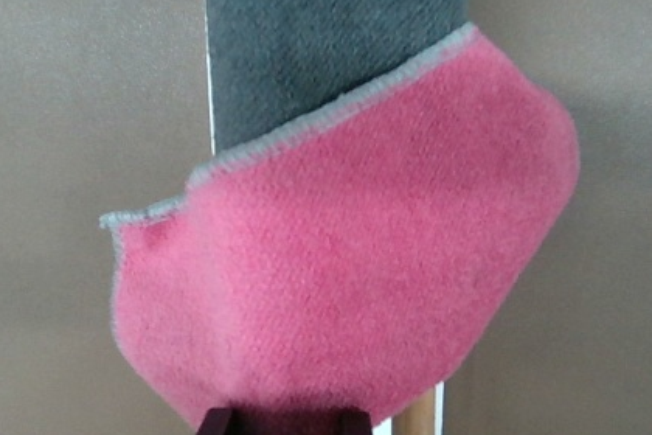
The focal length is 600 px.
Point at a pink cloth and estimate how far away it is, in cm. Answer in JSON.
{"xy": [328, 267], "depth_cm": 15.3}
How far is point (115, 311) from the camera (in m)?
0.19
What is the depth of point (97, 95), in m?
0.27
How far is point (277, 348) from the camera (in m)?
0.15
